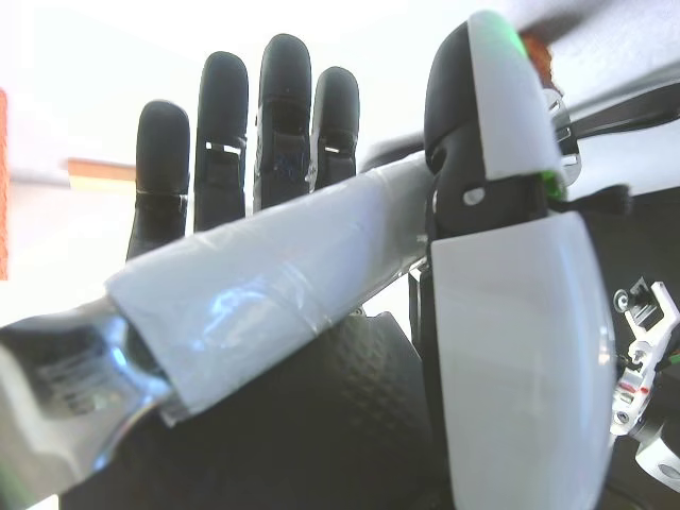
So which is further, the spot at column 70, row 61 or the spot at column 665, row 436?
the spot at column 665, row 436

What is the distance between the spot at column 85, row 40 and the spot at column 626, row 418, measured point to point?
42.1 cm

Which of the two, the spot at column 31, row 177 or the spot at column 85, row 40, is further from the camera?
the spot at column 31, row 177

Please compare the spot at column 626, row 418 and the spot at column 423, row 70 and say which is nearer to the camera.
the spot at column 423, row 70

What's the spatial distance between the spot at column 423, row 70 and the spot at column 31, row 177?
30.1 cm

